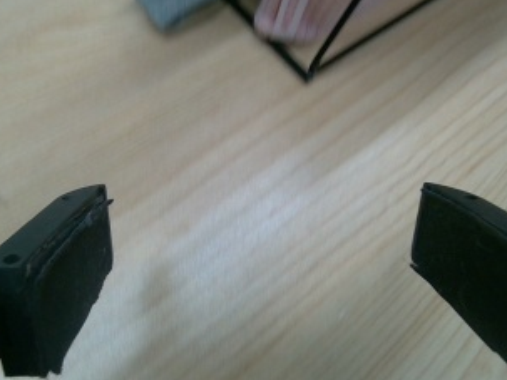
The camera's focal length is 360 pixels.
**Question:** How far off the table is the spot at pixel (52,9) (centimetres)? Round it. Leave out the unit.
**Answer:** 0

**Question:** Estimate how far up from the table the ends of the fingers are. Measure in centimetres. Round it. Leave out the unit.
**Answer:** 3

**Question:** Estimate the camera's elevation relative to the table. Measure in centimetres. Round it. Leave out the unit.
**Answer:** 14

